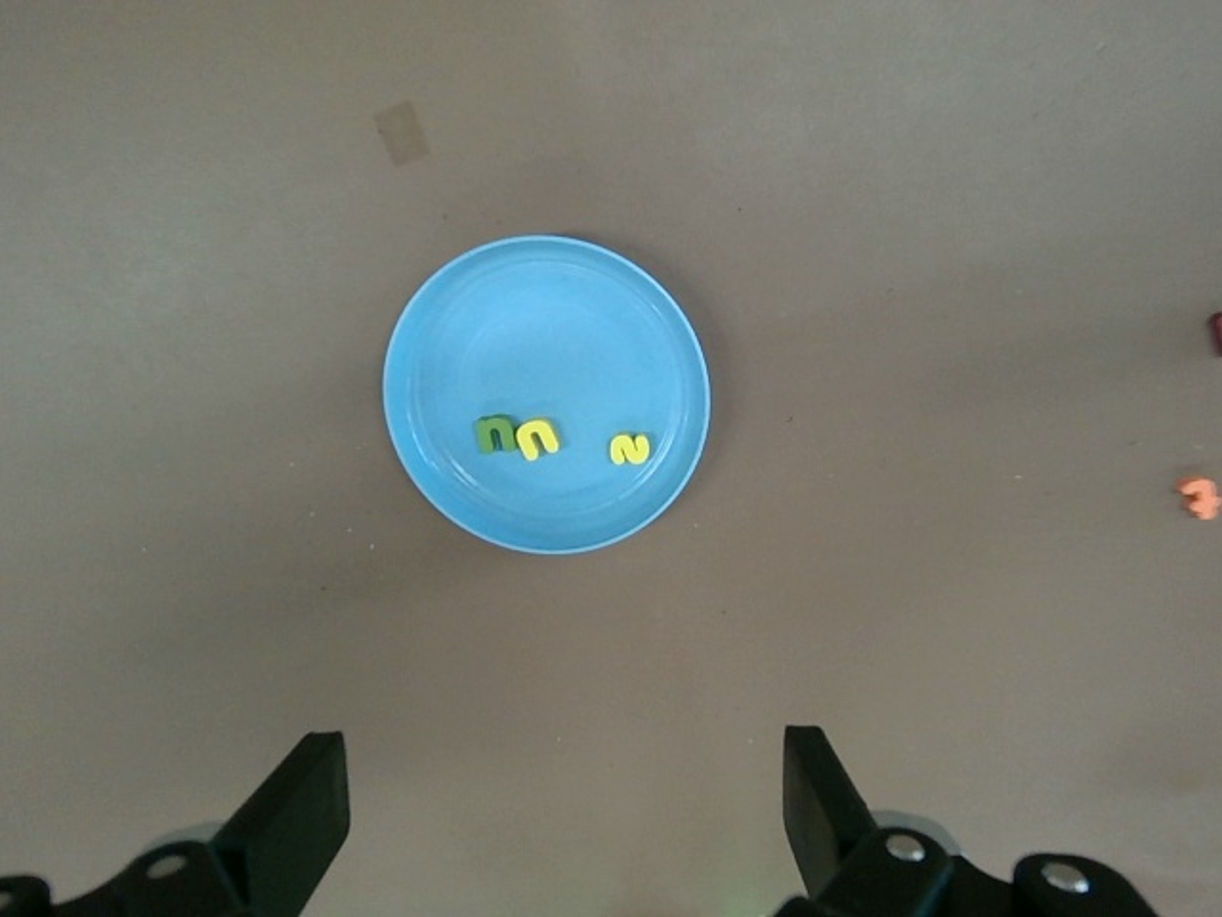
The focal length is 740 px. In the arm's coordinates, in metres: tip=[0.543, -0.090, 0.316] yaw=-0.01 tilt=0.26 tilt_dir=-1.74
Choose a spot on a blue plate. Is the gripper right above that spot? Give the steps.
Blue plate: at (537, 325)
Going straight down, the gripper lands at: (620, 394)
Offset right in the image ≈ -0.050 m
Offset up in the image ≈ 0.042 m
Image right, in the arm's axes = (cos(yaw), sin(yaw)) = (cos(-0.01), sin(-0.01)) = (1.000, -0.010)
Image up, in the arm's axes = (-sin(yaw), cos(yaw)) = (0.010, 1.000)
Move = offset right × image right + offset up × image up = -0.050 × (1.000, -0.010) + 0.042 × (0.010, 1.000) = (-0.050, 0.043) m
New position = tip + move = (0.543, -0.090) + (-0.050, 0.043) = (0.493, -0.047) m
Distance to move = √((-0.050)² + 0.043²) = 0.066 m
Lined up (within 0.02 m)? 0.066 ≥ 0.02, so no
